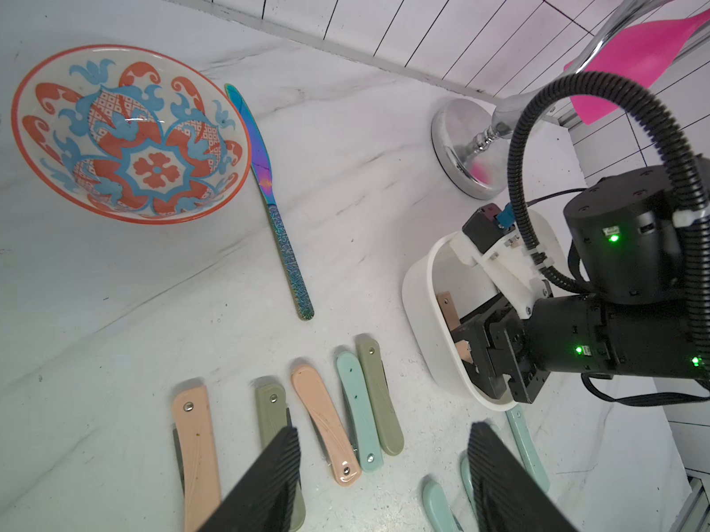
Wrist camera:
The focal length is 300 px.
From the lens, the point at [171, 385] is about 8.6 inches away.
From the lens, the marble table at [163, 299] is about 9.0 inches away.
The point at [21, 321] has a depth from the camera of 7.7 inches.
